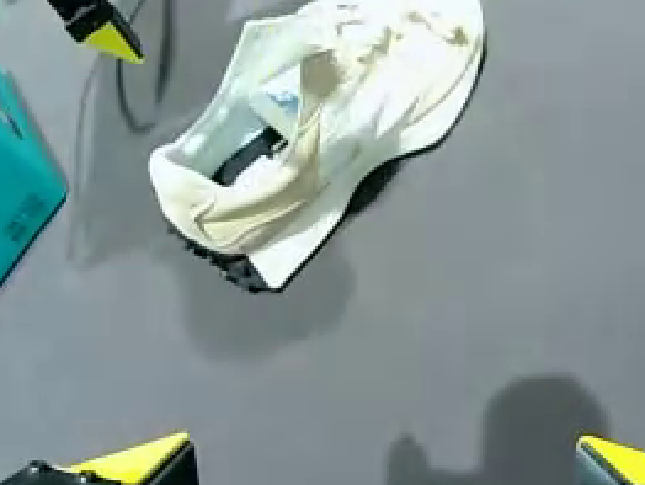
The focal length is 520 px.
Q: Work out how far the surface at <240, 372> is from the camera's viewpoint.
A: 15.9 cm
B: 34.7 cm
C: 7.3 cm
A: B
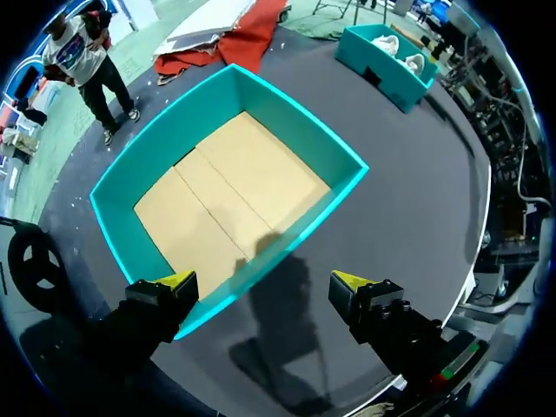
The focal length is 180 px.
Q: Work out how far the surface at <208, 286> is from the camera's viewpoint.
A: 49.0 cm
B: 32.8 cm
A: B
